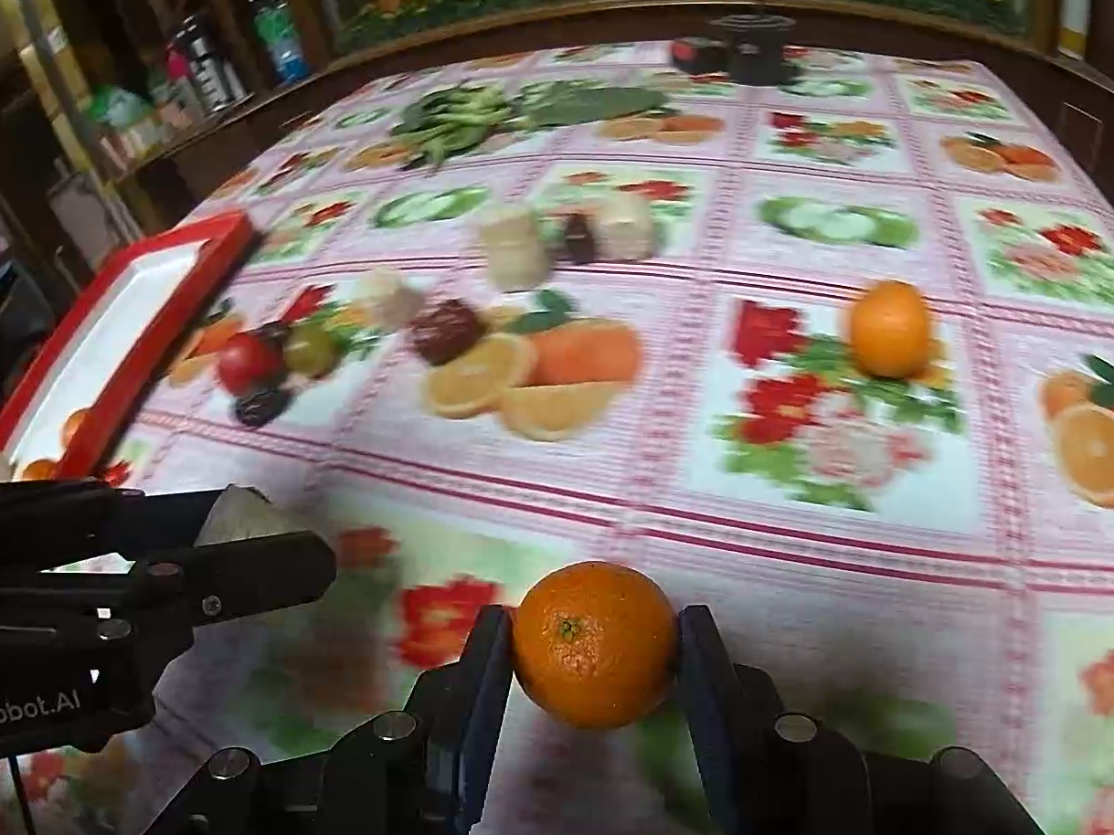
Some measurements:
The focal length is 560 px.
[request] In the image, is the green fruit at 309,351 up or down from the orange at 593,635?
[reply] Up.
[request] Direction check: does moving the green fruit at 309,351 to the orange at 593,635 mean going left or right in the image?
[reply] Right.
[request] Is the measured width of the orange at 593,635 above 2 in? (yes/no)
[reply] No.
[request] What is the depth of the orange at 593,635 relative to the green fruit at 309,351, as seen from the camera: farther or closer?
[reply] Closer.
